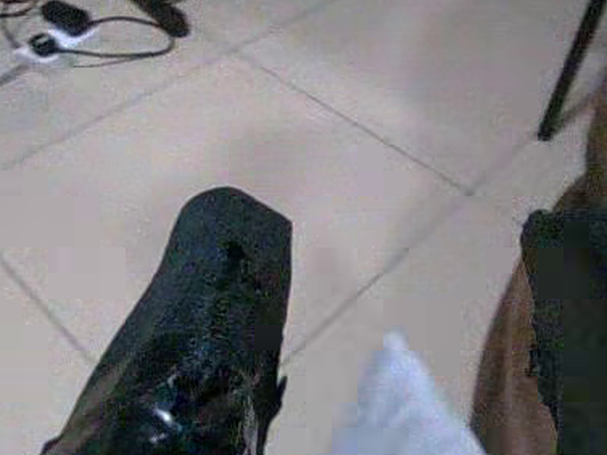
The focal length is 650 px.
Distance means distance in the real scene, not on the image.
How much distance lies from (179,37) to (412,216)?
597mm

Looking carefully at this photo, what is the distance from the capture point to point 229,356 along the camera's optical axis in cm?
6.5

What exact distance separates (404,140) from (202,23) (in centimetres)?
49.8

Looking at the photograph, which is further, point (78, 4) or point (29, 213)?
point (78, 4)

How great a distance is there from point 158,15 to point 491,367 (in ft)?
3.328

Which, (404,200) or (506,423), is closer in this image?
(506,423)

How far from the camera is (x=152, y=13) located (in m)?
1.250

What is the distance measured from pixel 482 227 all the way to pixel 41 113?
0.731 meters

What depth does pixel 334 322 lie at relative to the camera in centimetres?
83.1

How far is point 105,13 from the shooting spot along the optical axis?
1.280 meters

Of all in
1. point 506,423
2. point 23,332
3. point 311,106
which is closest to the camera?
point 506,423

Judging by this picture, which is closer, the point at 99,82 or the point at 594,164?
the point at 594,164

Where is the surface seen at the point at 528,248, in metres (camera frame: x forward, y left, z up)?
(0.098, -0.034, -0.003)

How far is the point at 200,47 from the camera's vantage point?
1207 millimetres

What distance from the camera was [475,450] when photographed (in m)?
0.380

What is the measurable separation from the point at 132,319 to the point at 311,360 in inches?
29.30

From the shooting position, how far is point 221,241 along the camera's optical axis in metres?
0.079

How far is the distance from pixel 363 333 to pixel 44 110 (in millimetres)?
661

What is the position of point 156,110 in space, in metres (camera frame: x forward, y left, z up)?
(1.094, 0.241, 0.195)

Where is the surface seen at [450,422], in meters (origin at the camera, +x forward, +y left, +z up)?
(0.387, -0.086, -0.113)

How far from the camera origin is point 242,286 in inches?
2.88

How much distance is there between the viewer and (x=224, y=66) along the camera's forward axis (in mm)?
1165

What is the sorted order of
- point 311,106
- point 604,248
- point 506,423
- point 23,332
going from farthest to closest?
point 311,106, point 23,332, point 506,423, point 604,248
